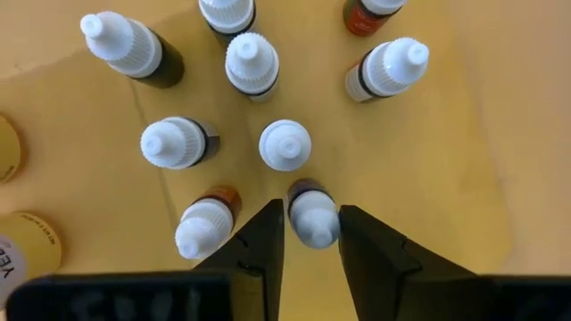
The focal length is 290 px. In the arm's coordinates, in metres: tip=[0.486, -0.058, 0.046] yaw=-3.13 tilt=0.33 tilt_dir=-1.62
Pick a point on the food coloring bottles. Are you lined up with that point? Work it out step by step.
Food coloring bottles: pixel (285, 145)
Where the gripper would land: (314, 213)
Offset right in the image ≈ -0.012 m
Offset up in the image ≈ 0.024 m
Image right, in the arm's axes = (cos(yaw), sin(yaw)) = (cos(-3.13), sin(-3.13)) = (-1.000, -0.012)
Image up, in the arm's axes = (-sin(yaw), cos(yaw)) = (0.012, -1.000)
Move = offset right · image right + offset up · image up = -0.012 · (-1.000, -0.012) + 0.024 · (0.012, -1.000) = (0.012, -0.024) m
Goal = tip + move = (0.486, -0.058) + (0.012, -0.024) = (0.498, -0.082) m
Distance to move = √(0.012² + (-0.024)²) = 0.027 m
Lined up (within 0.02 m)? 0.027 ≥ 0.02, so no
